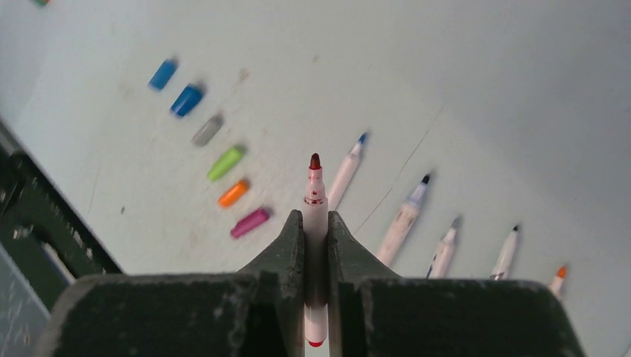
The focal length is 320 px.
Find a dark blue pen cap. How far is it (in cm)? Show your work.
Location: (189, 98)
Endpoints: (176, 115), (197, 87)
Size in the image = √((197 - 176)² + (115 - 87)²) = 35 px
Actual size ≈ 3.5 cm
Distance from the camera = focal length × actual size / size in the image = 320 × 3.5 / 35 = 32.0 cm
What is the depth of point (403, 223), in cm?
24.5
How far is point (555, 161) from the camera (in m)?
0.219
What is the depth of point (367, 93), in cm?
25.7
